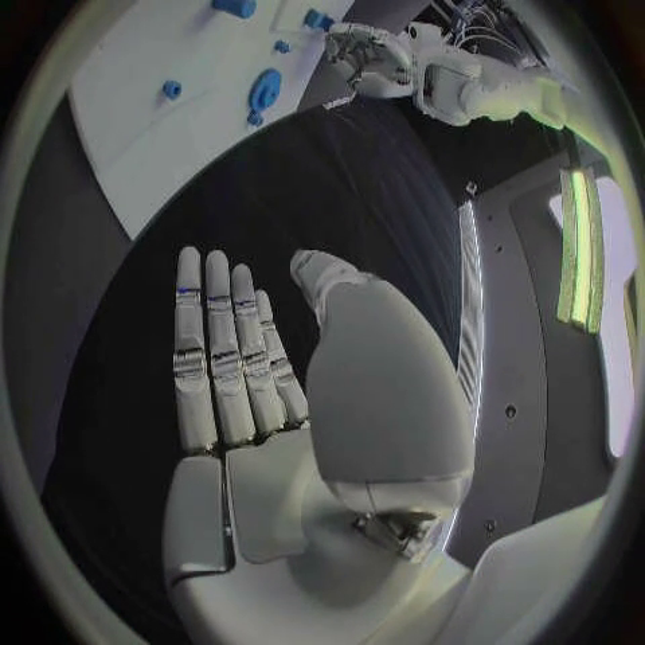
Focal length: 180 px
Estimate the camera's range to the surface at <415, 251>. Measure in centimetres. 113.2
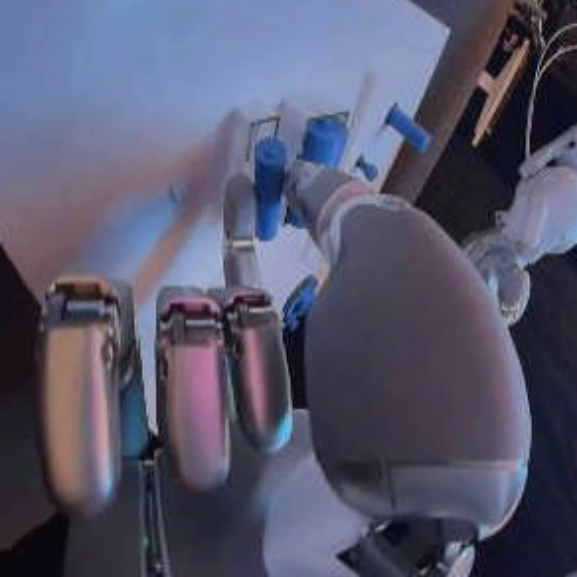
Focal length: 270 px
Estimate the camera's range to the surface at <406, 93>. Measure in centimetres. 22.9
